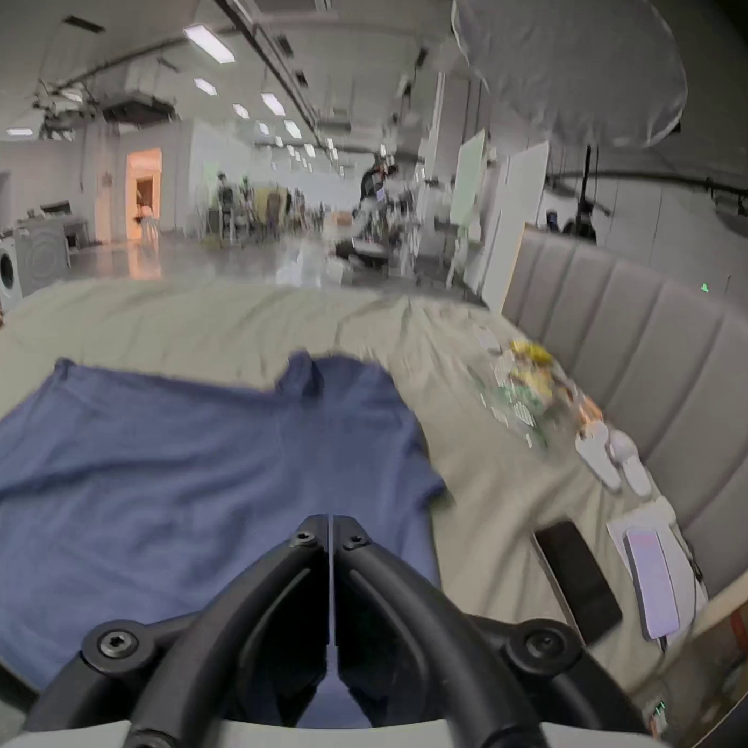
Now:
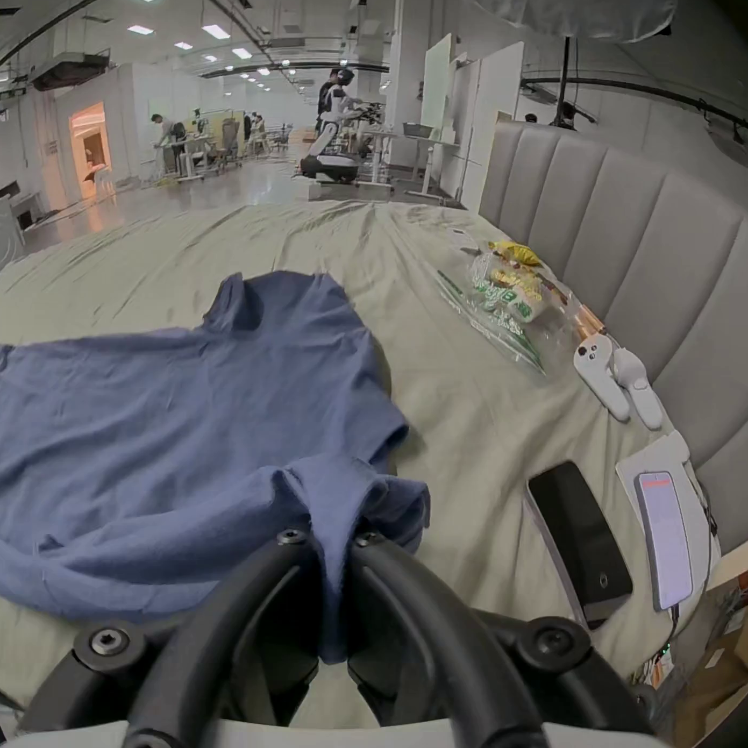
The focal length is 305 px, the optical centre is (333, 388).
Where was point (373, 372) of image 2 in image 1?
[419, 444]
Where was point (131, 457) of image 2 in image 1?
[209, 485]
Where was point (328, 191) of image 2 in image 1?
[360, 276]
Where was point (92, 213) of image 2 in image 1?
[133, 253]
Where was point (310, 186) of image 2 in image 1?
[344, 270]
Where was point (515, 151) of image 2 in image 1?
[537, 260]
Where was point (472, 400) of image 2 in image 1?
[492, 472]
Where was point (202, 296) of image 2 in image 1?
[268, 363]
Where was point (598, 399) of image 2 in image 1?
[595, 474]
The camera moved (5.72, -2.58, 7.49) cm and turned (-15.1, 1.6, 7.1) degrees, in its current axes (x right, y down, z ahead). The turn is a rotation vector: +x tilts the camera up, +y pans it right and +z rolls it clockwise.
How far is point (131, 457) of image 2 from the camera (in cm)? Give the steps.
Match in image 1: (209, 485)
Lens distortion: too large to triangulate
Estimated depth ≈ 24.4 cm
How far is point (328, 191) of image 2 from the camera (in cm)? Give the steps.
Match in image 1: (360, 276)
Lens distortion: too large to triangulate
Estimated depth ≈ 292.2 cm
